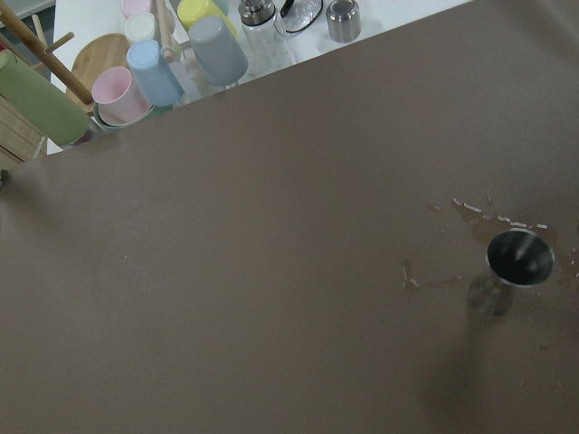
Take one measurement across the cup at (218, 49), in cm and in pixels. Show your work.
True size: about 6.3 cm
Endpoints: (199, 62), (235, 40)
Size in the image = sqrt((235 - 199)^2 + (62 - 40)^2) = 42 px
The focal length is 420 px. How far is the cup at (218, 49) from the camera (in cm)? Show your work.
Distance = focal length * true size / size in the image = 420 * 6.3 / 42 = 63.0 cm
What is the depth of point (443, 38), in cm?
56.6
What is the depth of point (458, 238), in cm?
45.2
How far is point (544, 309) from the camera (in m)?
0.404
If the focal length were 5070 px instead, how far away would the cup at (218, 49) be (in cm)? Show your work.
Distance = focal length * true size / size in the image = 5070 * 6.3 / 42 = 760.5 cm
